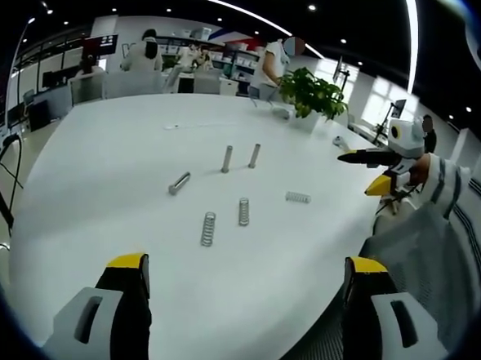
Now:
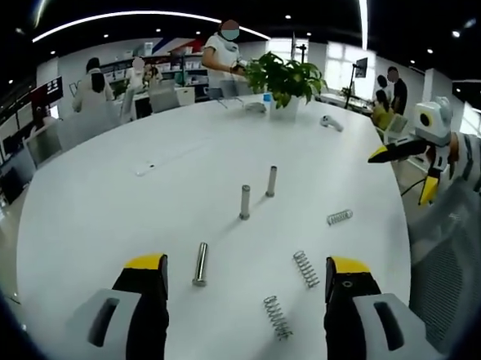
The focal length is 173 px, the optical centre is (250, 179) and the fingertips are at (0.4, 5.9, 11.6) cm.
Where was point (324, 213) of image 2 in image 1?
[286, 189]
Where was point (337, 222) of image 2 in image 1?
[294, 201]
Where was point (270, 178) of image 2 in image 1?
[254, 153]
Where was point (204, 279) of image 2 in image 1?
[177, 191]
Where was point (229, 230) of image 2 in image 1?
[210, 174]
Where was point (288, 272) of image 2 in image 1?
[233, 209]
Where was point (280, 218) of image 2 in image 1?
[249, 181]
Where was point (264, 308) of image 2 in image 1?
[203, 219]
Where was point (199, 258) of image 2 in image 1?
[181, 178]
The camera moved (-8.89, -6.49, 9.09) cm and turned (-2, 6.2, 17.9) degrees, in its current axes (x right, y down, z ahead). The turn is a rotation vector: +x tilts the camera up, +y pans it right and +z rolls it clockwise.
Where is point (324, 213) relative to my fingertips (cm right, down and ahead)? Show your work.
Same point in image 1: (286, 189)
Lens distortion: too large to triangulate
Estimated depth ≈ 28.5 cm
Right of the camera ≈ 13.1 cm
Down from the camera ≈ 6.1 cm
Offset = (right, down, depth) - fingertips = (13.1, 6.1, 28.5) - (0.4, 5.9, 11.6) = (12.7, 0.2, 16.9) cm
Would closing now pinch that exact spot? no
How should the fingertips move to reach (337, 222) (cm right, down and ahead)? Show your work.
Same point in image 1: (294, 201)
Lens distortion: too large to triangulate
Estimated depth ≈ 26.6 cm
Right of the camera ≈ 15.0 cm
Down from the camera ≈ 7.5 cm
Offset = (right, down, depth) - fingertips = (15.0, 7.5, 26.6) - (0.4, 5.9, 11.6) = (14.6, 1.6, 15.0) cm
Would closing now pinch that exact spot? no
